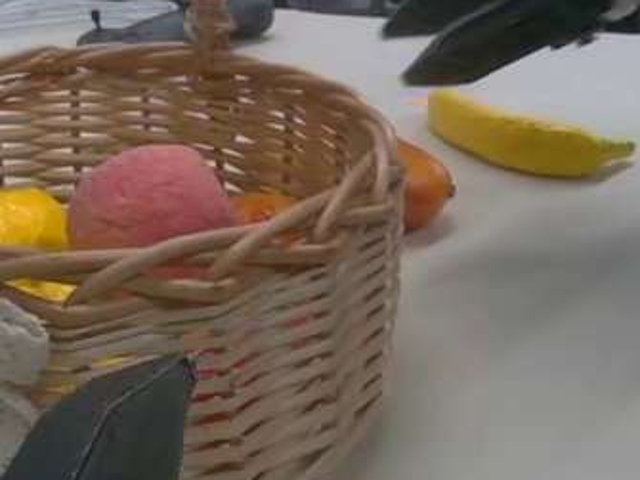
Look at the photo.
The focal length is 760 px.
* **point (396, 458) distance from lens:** 26 cm
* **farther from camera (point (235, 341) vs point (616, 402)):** point (616, 402)
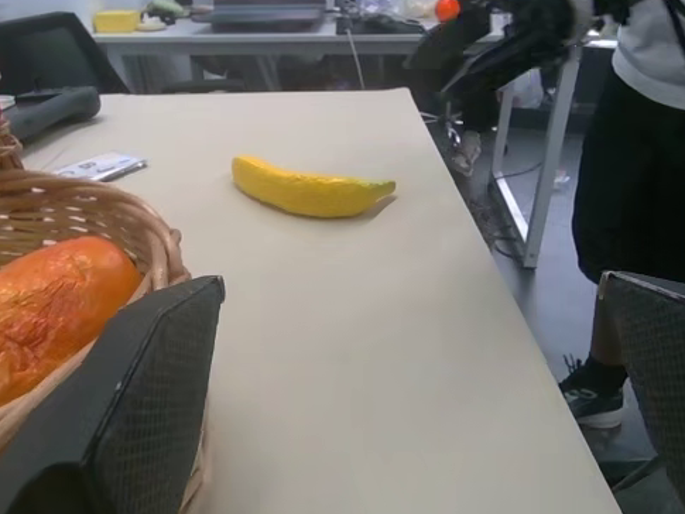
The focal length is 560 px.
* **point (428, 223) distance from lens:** 45 cm
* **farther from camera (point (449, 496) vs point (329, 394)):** point (329, 394)
